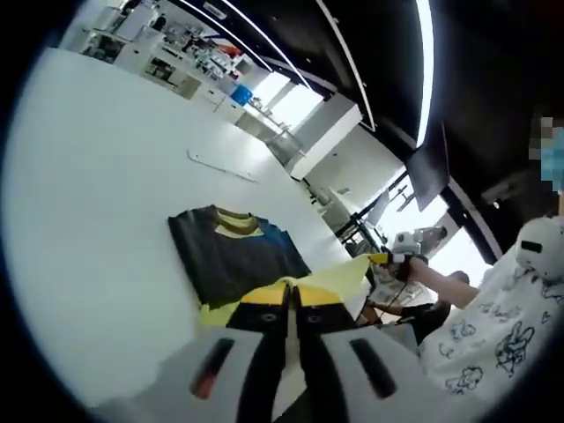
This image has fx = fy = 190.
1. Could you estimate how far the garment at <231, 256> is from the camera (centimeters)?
32.0
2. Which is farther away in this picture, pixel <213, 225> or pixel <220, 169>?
pixel <220, 169>
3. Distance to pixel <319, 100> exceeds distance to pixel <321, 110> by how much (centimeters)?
89.2
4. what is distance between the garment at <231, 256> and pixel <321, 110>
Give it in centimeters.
497.4
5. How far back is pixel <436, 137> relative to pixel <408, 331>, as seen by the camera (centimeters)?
45.1
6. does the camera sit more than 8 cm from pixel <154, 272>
Yes.
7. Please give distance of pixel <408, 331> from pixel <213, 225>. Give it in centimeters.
50.7
